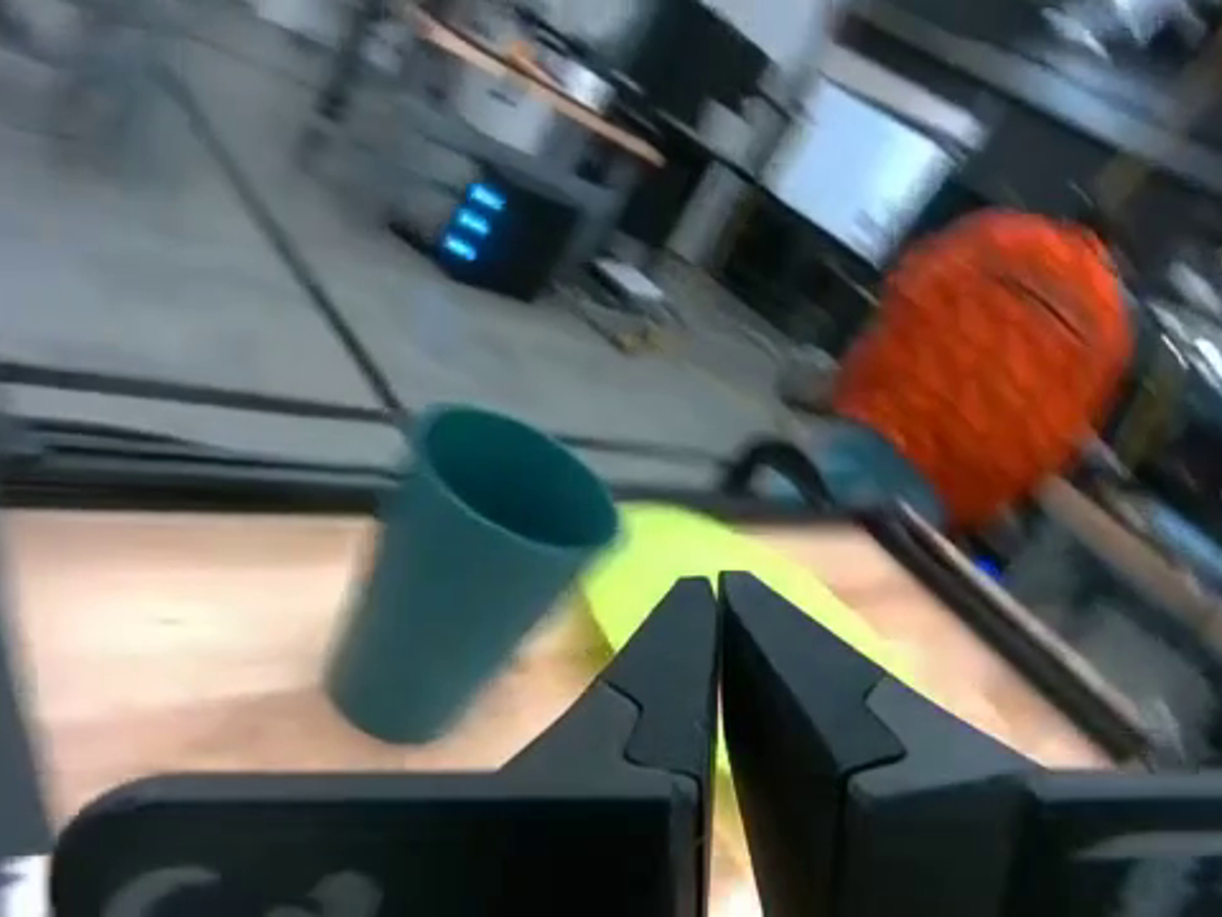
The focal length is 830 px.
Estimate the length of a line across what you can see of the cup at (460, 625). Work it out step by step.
Actual span ~ 12.1 cm
Edges: (418, 742), (533, 428)
Span in pixels = sqrt((533 - 418)**2 + (742 - 428)**2) = 334 px
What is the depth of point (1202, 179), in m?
4.326
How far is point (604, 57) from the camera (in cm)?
359.7
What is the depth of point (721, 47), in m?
3.742
